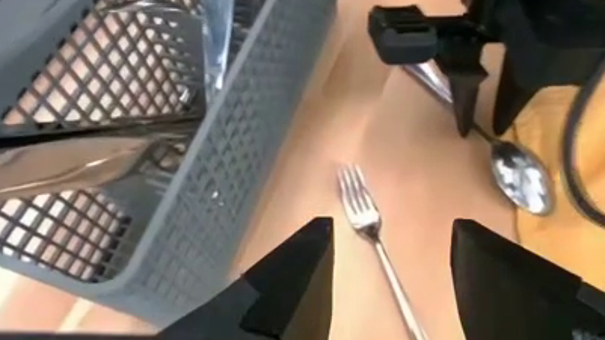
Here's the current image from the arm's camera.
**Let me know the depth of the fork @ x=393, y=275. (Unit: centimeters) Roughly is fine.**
33 centimeters

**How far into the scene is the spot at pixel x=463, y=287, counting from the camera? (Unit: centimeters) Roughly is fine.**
9 centimeters

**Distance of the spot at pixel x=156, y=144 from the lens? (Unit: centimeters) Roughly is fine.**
26 centimeters

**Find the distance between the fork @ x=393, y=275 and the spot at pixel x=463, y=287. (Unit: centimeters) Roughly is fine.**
24 centimeters

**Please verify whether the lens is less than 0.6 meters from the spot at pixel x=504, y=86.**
yep

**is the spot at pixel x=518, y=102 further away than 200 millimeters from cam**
yep

